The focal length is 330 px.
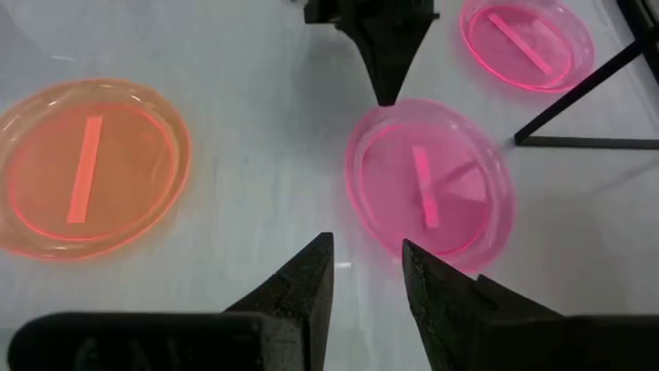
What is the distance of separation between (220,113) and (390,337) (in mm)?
238

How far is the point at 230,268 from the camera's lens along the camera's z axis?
0.254 metres

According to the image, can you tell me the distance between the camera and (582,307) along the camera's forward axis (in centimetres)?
27.0

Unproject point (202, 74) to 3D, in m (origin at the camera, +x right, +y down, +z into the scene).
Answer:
(-0.125, -0.110, 0.321)

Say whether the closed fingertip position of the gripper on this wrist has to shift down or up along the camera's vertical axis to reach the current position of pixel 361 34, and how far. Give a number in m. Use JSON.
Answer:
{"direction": "up", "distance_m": 0.144}

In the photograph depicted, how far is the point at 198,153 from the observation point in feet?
0.947

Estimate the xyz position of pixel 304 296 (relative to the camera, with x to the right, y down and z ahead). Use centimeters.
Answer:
(-0.5, 2.1, 6.6)

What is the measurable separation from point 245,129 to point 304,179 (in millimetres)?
72

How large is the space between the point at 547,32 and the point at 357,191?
0.318m

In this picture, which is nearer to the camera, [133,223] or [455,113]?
[133,223]

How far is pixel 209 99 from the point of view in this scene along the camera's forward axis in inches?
12.24

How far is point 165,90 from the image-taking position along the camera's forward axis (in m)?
0.311

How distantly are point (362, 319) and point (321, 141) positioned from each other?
155 millimetres

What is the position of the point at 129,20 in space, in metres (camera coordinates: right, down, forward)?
(-0.207, -0.172, 0.339)

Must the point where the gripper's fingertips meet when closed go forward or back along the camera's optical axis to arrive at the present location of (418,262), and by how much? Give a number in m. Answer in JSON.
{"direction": "back", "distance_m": 0.021}

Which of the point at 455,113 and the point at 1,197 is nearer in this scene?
the point at 1,197

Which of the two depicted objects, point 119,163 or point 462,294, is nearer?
point 462,294

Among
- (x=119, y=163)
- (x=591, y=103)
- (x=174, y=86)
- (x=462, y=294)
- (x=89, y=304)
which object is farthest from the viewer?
(x=591, y=103)

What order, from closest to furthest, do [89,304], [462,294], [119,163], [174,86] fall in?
[462,294] < [89,304] < [119,163] < [174,86]

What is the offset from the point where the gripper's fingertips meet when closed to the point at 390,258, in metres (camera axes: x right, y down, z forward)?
(0.037, 0.037, 0.161)

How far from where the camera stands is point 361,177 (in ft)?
0.968

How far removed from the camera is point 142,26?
338 millimetres

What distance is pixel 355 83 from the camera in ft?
1.100

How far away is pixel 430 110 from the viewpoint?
1.090 ft

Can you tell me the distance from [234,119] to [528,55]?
0.332 meters

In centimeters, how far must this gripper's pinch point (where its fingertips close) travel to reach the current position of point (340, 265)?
16.0

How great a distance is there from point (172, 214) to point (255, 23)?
0.221m
